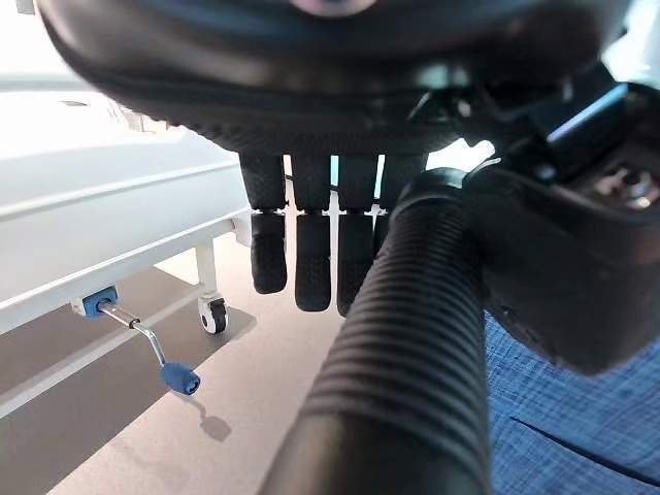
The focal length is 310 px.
**In this image, which is closer: pixel 451,222 or pixel 349,418?
[A] pixel 349,418
[B] pixel 451,222**
[A] pixel 349,418

**Distance, pixel 349,418 to pixel 451,222?
[A] 217 millimetres
[B] 21 millimetres
[C] 46 millimetres
[D] 99 millimetres**
[C] 46 millimetres

**Work out how far pixel 411,259 is from the camera's viewpoint.
[A] 112 millimetres
[B] 33 millimetres
[C] 61 millimetres
[D] 18 millimetres**
[C] 61 millimetres

